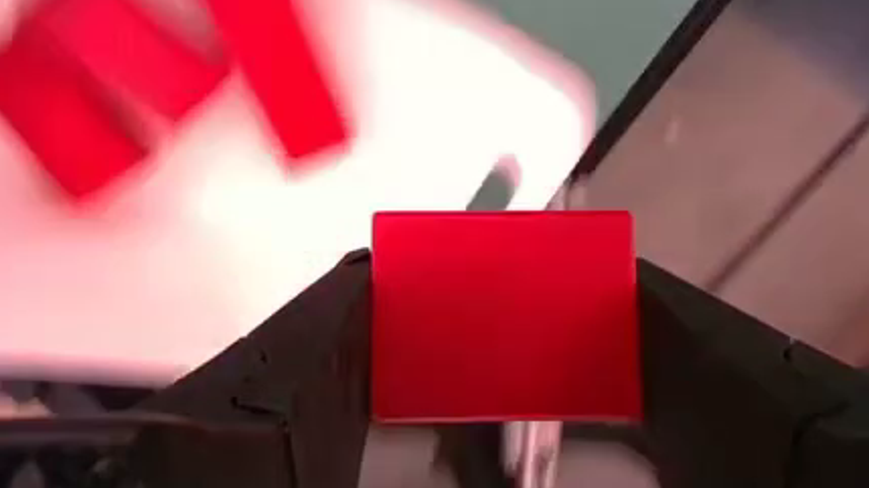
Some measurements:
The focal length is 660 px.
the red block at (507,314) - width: 3.7 cm
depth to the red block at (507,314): 9.0 cm
